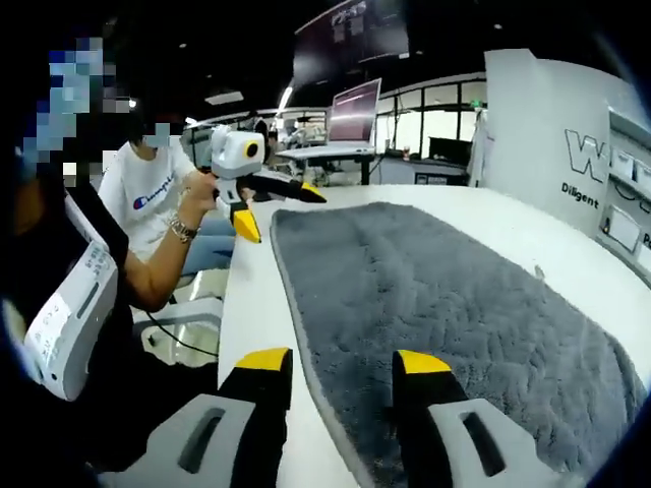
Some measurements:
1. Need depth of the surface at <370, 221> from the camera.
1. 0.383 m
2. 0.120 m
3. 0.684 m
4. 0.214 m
1.
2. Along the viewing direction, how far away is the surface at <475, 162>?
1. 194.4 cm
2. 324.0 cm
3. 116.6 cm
1.
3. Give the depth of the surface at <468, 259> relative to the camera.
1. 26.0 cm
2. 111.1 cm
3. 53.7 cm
1.
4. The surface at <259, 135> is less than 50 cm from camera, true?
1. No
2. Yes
2.
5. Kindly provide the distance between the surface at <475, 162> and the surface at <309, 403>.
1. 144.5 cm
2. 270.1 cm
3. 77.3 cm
2.
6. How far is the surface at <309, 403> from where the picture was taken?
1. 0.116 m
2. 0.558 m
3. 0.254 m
1.
